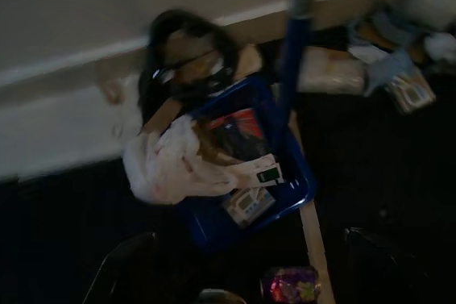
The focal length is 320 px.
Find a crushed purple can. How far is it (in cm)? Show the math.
Position in the image: (285, 285)
Edges: (261, 286), (320, 284)
Size in pixels = √((320 - 261)² + (286 - 284)²) = 59 px
True size ≈ 10.5 cm
Depth = focal length · true size / size in pixels = 320 · 10.5 / 59 = 56.9 cm
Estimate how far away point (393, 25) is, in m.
0.61
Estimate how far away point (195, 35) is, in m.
0.59
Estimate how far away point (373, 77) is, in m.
0.62
